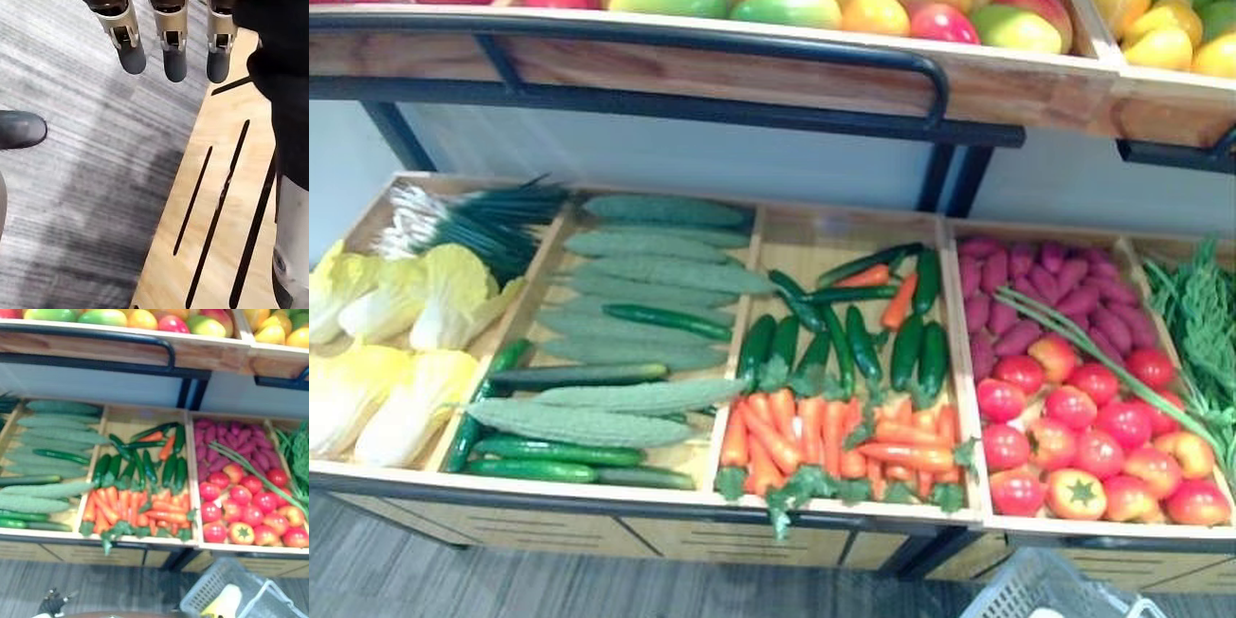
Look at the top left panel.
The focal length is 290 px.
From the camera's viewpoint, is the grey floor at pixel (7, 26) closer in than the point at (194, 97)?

yes

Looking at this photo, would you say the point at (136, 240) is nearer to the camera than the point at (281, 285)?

no

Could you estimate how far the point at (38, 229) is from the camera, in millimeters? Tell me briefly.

About 651 millimetres from the camera.

